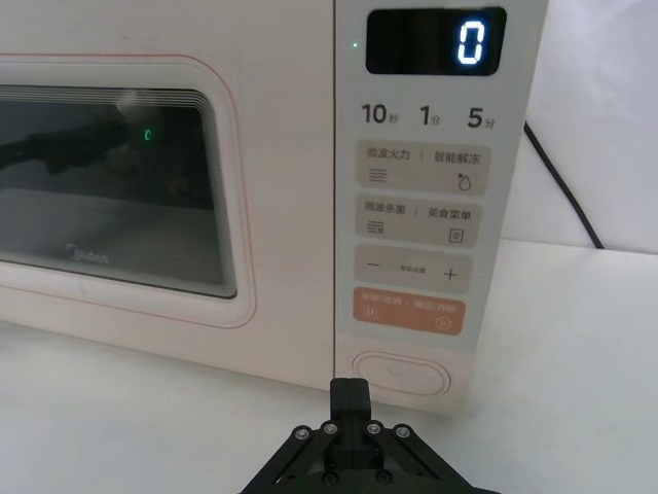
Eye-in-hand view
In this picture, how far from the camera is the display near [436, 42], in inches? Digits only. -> 6.1
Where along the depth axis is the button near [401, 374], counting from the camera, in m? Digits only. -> 0.236
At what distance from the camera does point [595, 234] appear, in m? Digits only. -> 0.451
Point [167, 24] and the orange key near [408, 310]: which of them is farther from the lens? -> orange key near [408, 310]
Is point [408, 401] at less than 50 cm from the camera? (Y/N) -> Y
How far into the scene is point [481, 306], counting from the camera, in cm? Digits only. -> 20.1
